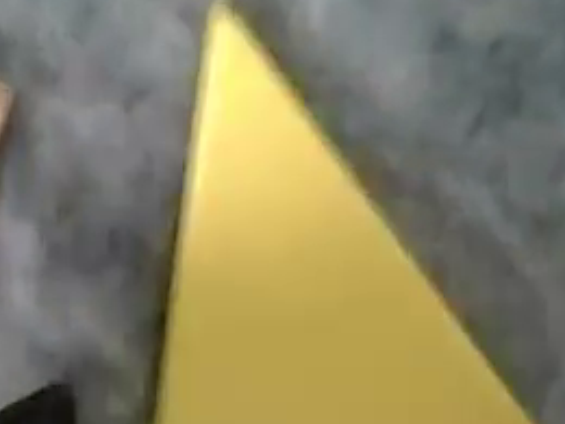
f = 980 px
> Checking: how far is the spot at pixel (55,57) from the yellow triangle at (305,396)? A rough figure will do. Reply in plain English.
It's about 5 cm.
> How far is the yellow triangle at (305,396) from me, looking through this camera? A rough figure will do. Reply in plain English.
Close to 11 cm.
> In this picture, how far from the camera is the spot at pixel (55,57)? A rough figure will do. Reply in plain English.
Approximately 10 cm.
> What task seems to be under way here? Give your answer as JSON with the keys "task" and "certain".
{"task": "possibly approaching or handling a yellow triangular object", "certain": false}
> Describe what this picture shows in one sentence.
A yellow triangular object with its point toward the top lies against a mottled grey surface, with a bit of something black at the lower left and a small skin-toned or tan patch at the left edge.
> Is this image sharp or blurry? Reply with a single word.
Blurry
